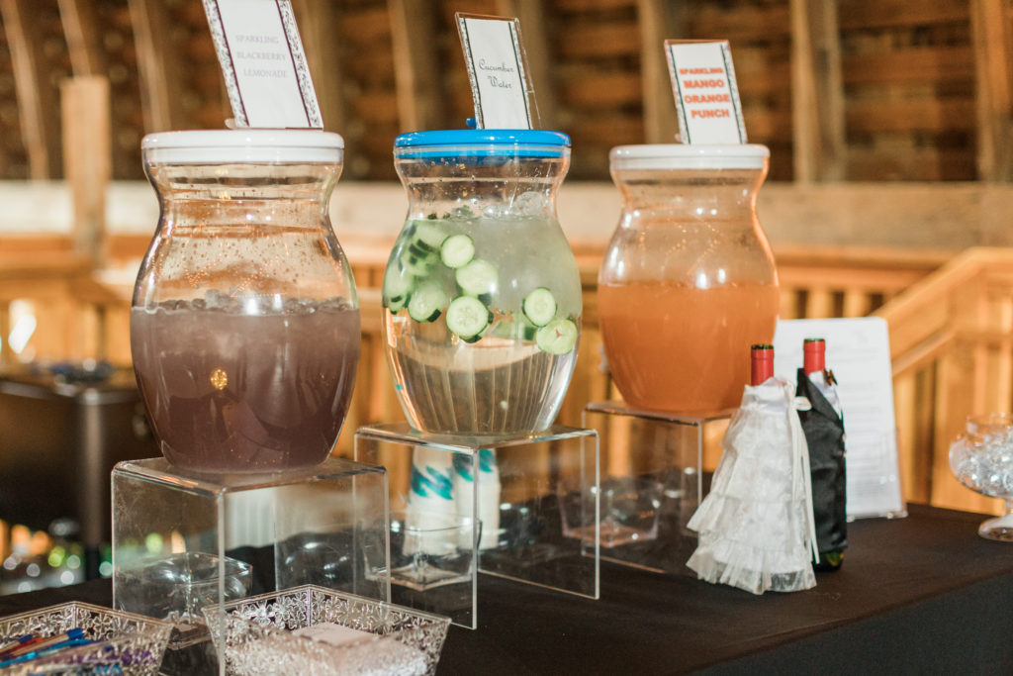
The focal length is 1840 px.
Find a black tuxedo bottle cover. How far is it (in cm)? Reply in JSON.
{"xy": [825, 453], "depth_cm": 228.1}
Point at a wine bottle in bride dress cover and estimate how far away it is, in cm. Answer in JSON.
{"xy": [760, 493], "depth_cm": 218.6}
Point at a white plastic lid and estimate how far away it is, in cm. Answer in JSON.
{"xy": [242, 146], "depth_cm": 190.0}
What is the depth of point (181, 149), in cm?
190.8
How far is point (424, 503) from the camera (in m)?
2.169
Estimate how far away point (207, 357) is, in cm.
191.5
